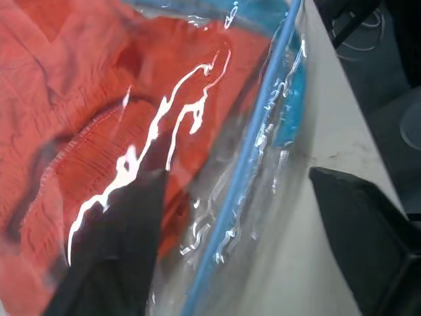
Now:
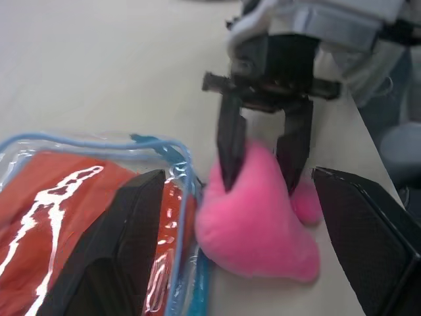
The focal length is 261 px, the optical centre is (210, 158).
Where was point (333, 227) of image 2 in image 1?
on the gripper
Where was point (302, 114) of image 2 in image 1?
out of view
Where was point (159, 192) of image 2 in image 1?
on the gripper
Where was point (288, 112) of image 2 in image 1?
out of view
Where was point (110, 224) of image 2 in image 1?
on the gripper
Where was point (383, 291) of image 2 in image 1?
on the gripper
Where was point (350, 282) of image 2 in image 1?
on the gripper
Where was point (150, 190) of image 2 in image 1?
on the gripper
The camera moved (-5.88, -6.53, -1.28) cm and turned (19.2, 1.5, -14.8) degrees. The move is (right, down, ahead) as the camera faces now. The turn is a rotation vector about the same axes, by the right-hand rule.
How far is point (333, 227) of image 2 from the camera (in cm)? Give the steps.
Same point in image 1: it moves with the camera, so can't triangulate
Estimated depth ≈ 8.6 cm
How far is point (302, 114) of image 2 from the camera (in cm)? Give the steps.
Same point in image 1: out of view, so can't triangulate
Estimated depth ≈ 18.4 cm
